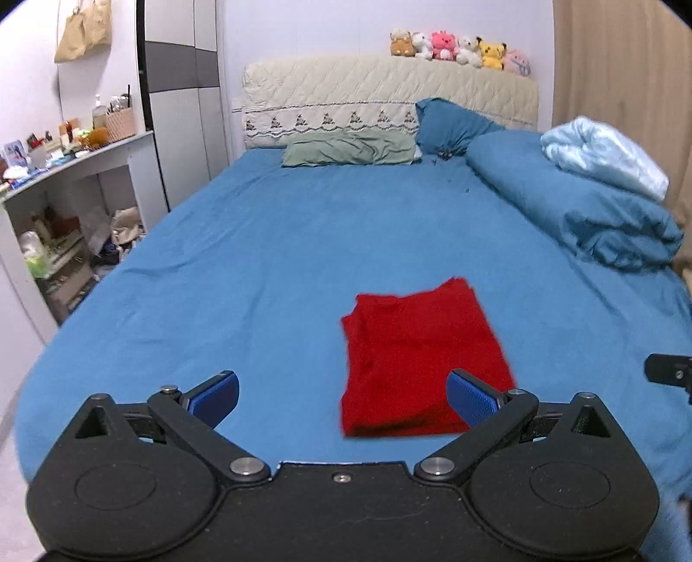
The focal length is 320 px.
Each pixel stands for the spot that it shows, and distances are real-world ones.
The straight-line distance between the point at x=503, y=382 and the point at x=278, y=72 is 1865mm.
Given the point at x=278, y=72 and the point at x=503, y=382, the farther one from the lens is the point at x=278, y=72.
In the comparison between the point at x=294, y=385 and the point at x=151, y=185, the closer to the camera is the point at x=294, y=385.
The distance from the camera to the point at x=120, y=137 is 837mm.
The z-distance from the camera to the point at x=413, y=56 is 1389mm.
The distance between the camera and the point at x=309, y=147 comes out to 1368mm.
